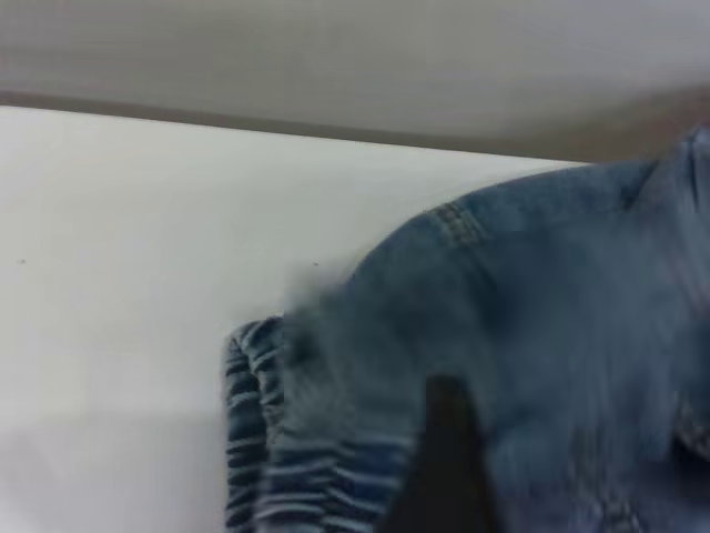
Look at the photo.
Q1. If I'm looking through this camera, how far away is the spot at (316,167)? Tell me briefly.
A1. Approximately 257 mm.

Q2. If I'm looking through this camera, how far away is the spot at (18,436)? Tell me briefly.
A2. Approximately 197 mm.

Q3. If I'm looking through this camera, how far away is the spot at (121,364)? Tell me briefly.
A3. Approximately 212 mm.

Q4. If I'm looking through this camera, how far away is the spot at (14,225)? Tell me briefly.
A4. Approximately 219 mm.

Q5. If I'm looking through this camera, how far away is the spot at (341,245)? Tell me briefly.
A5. Approximately 247 mm.

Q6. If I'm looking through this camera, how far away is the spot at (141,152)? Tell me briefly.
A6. Approximately 240 mm.

